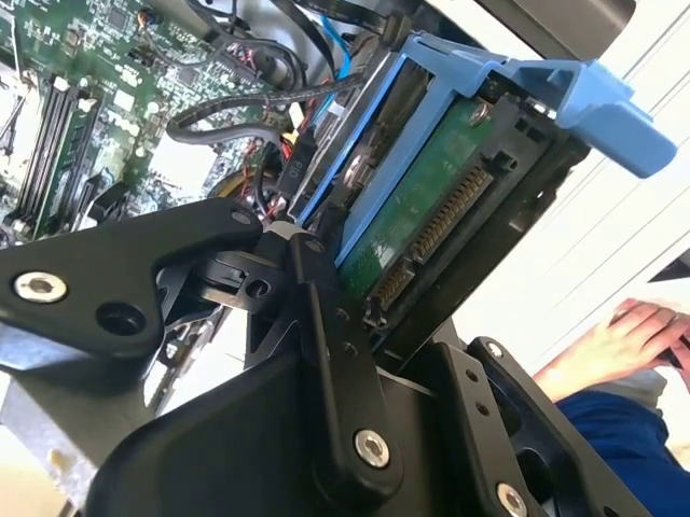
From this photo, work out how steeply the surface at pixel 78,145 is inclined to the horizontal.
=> 69 degrees.
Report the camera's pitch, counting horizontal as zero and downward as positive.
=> 59 degrees.
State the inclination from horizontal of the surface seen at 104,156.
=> 3 degrees.
